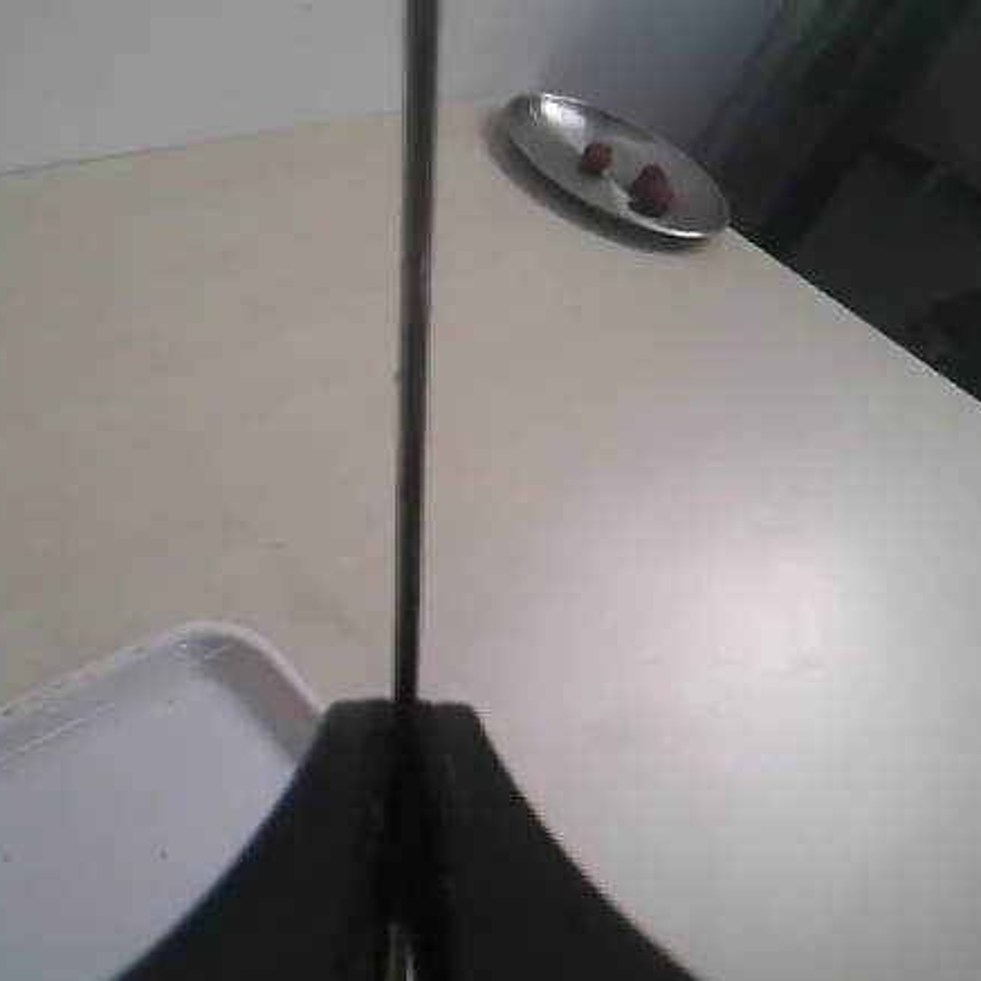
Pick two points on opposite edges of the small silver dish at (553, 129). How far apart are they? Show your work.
Actual span ≈ 20.2 cm
Edge pixels: (503, 111), (728, 224)
Span in pixels = √((728 − 503)² + (224 − 111)²) = 252 px
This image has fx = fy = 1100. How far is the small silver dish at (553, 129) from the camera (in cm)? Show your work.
Depth = focal length × actual span ÷ span in pixels = 1100 × 20.2 ÷ 252 = 88.2 cm
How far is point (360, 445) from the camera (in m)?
0.52
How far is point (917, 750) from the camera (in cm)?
51.0
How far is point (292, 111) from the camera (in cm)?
70.9
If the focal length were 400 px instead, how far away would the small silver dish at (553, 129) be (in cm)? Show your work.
Depth = focal length × actual span ÷ span in pixels = 400 × 20.2 ÷ 252 = 32.1 cm
